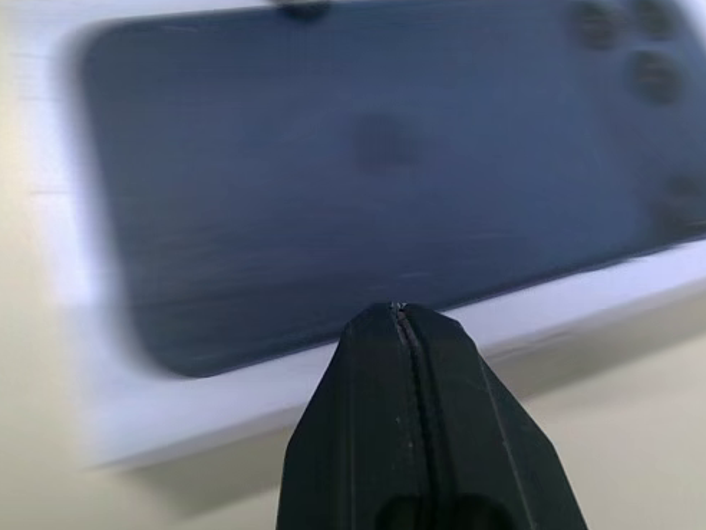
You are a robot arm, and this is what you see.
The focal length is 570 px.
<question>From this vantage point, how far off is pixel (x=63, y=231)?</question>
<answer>9.6 centimetres</answer>
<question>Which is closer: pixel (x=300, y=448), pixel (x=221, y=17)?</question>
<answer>pixel (x=300, y=448)</answer>
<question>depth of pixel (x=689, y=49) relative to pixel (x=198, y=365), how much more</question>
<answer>6.3 centimetres</answer>
